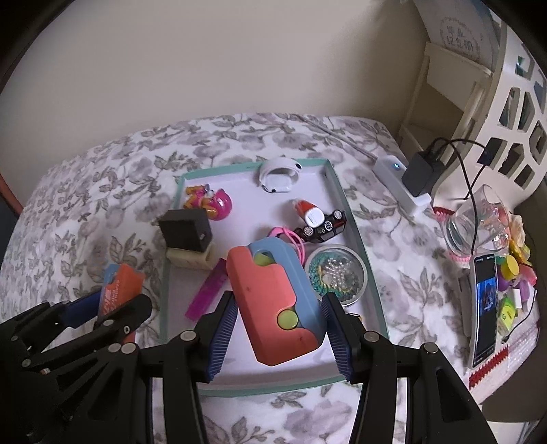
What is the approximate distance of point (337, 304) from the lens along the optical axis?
0.333 feet

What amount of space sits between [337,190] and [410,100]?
43.0 centimetres

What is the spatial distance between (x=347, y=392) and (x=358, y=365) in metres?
0.162

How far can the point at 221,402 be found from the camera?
16.7 cm

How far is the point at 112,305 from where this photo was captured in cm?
11.0

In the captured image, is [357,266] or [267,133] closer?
[357,266]

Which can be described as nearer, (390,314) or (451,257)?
(390,314)

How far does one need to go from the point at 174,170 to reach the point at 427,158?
0.415m

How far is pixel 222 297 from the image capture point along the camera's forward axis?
0.110 m

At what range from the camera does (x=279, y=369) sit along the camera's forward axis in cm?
18.7

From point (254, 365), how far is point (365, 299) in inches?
5.65

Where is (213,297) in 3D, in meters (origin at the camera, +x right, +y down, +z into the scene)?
(-0.071, 0.063, 0.220)

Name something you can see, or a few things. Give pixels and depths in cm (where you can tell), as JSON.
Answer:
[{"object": "black cube-shaped plug adapter", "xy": [185, 227], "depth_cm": 20.0}, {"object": "magenta ruler", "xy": [206, 290], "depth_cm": 22.0}, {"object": "phone", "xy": [483, 308]}, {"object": "white wristband", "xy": [279, 175], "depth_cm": 31.0}, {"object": "white power strip", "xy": [398, 184], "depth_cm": 29.2}, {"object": "clear glass", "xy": [489, 230]}]

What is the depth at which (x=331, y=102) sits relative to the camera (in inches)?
17.08

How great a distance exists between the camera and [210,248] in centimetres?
23.2

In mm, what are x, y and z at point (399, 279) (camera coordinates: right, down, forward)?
(158, 50, 237)

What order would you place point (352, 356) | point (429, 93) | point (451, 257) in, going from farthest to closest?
point (429, 93), point (451, 257), point (352, 356)

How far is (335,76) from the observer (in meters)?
0.376
